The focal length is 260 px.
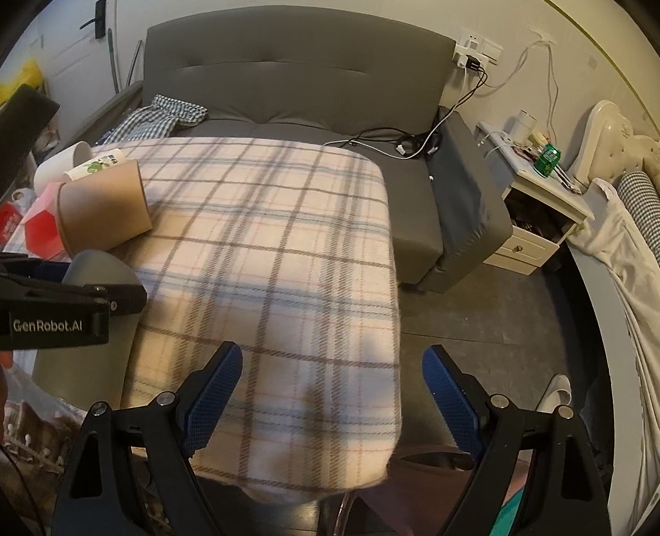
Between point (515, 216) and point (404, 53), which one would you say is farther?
point (515, 216)

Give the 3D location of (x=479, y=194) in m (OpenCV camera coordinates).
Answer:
(0.326, -0.162, 0.490)

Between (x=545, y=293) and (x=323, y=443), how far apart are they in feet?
4.31

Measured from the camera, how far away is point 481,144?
778mm

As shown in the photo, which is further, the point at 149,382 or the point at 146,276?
the point at 146,276

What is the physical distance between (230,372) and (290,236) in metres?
0.16

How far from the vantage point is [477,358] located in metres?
0.73

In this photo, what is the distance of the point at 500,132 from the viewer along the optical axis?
29.01 inches

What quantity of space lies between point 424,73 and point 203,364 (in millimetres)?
921

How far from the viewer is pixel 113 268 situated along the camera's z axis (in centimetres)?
12.8

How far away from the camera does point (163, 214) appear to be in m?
0.24

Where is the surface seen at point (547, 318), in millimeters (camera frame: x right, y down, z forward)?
(973, 220, 858)

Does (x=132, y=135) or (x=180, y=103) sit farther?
(x=180, y=103)

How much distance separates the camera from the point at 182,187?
0.870 ft

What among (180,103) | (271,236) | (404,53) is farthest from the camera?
(180,103)

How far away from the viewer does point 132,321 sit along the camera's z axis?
152mm

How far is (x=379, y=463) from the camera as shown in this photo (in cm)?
13.8

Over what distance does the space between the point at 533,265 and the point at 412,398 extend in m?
0.82

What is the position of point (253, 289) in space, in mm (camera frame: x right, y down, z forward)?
(-61, 17, 203)

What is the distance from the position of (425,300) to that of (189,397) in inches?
33.27

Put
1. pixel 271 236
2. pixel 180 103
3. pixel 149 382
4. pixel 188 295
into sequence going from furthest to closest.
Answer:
pixel 180 103 > pixel 271 236 > pixel 188 295 > pixel 149 382

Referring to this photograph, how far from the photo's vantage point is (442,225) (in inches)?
24.43

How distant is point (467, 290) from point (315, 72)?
3.055 ft
